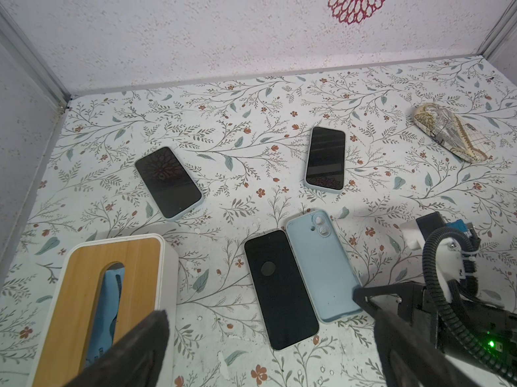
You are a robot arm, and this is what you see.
A grasp on the pale blue phone case at column 330, row 281 requires a jaw opening of about 7.7 centimeters.
The image puts the pale blue phone case at column 330, row 281 at a depth of 32.9 centimeters.
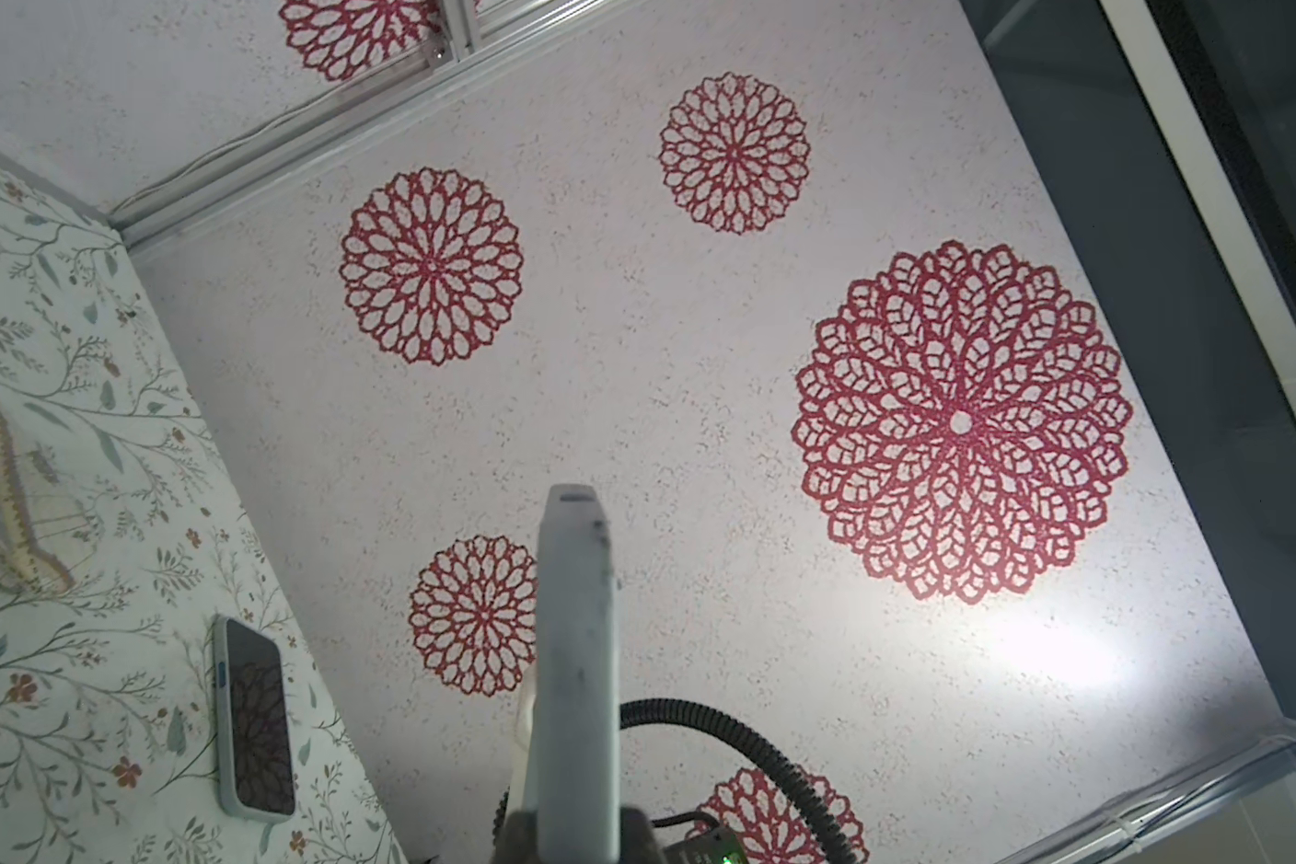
The image puts the phone at a depth of 44.3 centimeters.
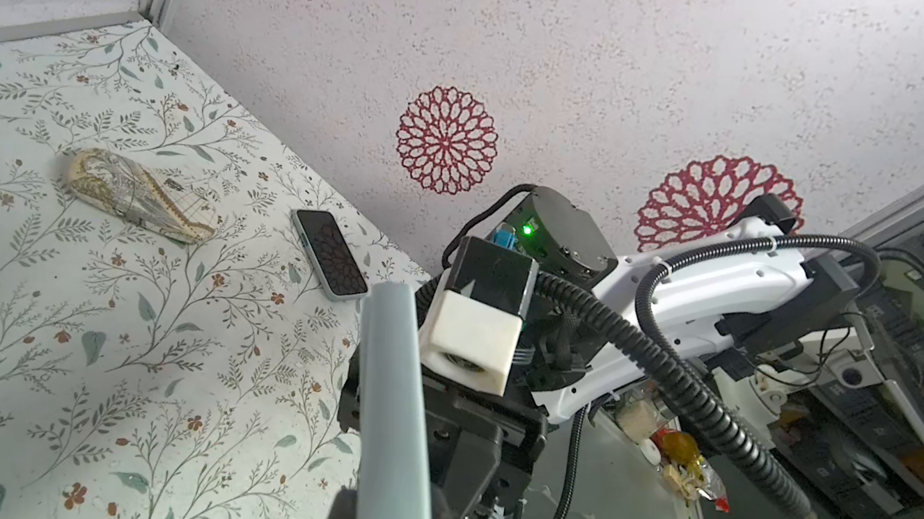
The image puts the patterned oblong case at a depth of 51.4 centimeters.
